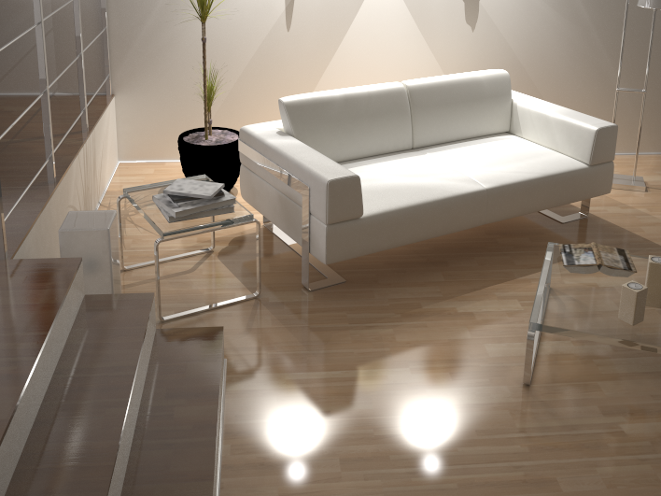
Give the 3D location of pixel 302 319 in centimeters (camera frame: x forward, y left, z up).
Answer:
(353, 12, -29)

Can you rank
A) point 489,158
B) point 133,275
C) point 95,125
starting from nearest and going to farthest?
point 133,275 → point 489,158 → point 95,125

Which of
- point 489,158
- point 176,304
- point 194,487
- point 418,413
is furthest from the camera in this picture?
point 489,158

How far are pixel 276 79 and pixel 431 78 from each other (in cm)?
117

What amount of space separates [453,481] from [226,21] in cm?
323

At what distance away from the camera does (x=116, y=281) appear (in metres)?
3.35

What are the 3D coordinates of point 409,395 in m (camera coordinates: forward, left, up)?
(3.07, -0.29, -0.52)

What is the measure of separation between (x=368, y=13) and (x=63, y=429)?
11.1 feet

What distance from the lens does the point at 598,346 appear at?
11.1 ft

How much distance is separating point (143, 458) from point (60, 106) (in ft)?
9.38

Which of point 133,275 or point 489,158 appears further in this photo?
point 489,158

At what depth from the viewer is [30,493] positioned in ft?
7.14

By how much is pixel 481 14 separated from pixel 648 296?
2526 mm

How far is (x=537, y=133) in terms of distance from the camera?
4.48 meters

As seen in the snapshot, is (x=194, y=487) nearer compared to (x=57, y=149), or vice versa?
(x=194, y=487)

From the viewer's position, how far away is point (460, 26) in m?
5.06

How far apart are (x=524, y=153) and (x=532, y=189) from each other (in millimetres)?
330

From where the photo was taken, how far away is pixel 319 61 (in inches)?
200

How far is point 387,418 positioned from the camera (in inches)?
116

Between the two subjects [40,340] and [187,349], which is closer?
[40,340]

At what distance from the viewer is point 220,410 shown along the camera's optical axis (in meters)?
2.93

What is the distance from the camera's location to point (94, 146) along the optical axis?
4472 millimetres

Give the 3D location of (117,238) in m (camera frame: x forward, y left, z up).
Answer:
(3.35, 0.86, 0.04)
